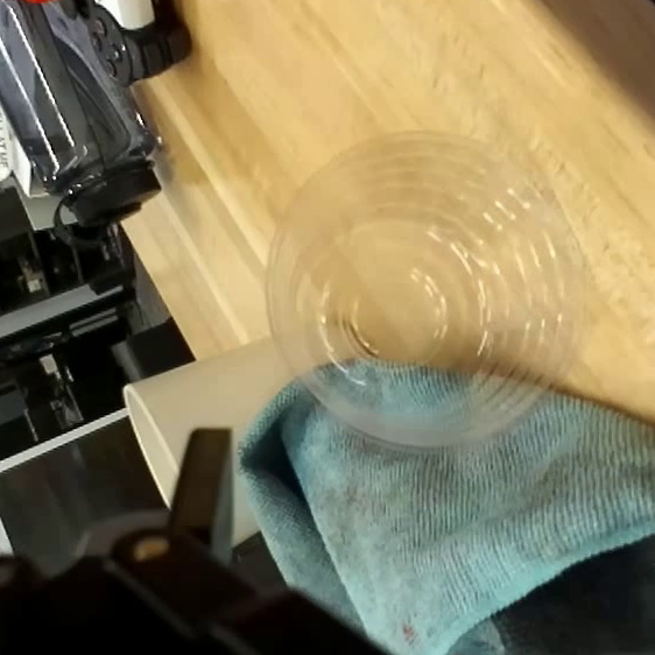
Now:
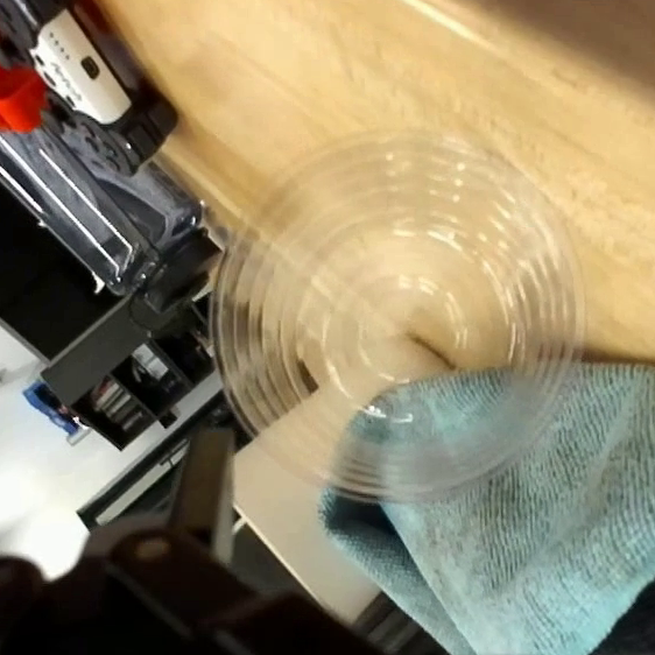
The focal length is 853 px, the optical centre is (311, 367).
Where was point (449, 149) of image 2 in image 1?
[505, 176]
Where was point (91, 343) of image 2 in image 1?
out of view
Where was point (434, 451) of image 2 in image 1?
[373, 422]
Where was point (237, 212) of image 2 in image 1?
[202, 161]
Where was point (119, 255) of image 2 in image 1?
[61, 155]
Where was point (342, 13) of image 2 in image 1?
[461, 30]
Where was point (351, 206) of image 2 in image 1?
[356, 193]
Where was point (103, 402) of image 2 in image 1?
out of view
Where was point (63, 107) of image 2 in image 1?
out of view
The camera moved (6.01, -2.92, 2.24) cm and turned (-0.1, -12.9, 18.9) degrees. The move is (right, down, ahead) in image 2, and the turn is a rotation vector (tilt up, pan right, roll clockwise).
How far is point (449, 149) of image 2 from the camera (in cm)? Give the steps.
In image 1: (505, 176)
Lens distortion: small
Without the rotation = (505, 176) rotated by (0.1, 12.9, -18.9) degrees = (637, 71)
Parallax in x = 637 − 449 = 188 px
Pixels from centre = 637 − 311 = 326 px
Depth = (focal length × move right − pixels from centre × move ahead) ÷ parallax = (853 × 6.01 − 326 × 2.24) ÷ 188 = (5126.53 − 730.24) ÷ 188 = 4396.29 ÷ 188 = 23.4 cm
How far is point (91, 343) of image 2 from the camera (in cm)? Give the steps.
In image 1: out of view, so can't triangulate
Depth by eye ≈ 490.8 cm
